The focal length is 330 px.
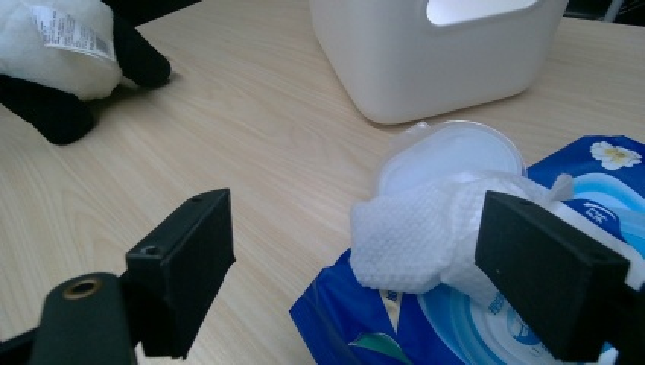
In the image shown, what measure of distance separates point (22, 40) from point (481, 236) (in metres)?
0.399

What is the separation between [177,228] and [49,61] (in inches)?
13.74

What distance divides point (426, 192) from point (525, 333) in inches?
2.95

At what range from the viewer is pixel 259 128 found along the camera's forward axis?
0.319 metres

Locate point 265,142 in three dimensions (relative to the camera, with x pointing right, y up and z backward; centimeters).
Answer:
(-5.1, 3.8, -30.2)

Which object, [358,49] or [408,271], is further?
[358,49]

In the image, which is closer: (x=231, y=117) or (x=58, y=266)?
(x=58, y=266)

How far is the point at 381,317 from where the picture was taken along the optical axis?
13.8 cm

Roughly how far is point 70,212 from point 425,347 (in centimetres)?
29.0

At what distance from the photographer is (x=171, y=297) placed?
64 mm

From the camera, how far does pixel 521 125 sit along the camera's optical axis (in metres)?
0.272

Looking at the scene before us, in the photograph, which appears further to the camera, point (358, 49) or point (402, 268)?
point (358, 49)

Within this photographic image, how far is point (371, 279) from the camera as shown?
141 millimetres

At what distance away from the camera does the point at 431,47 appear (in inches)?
9.18

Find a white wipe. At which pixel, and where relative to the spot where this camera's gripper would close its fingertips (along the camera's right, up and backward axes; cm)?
(411, 228), offset (3.3, -1.3, -4.2)

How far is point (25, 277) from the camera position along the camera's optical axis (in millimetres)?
231

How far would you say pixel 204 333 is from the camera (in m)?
0.186

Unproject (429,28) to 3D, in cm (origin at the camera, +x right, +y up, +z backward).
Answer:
(7.3, 10.5, -22.2)
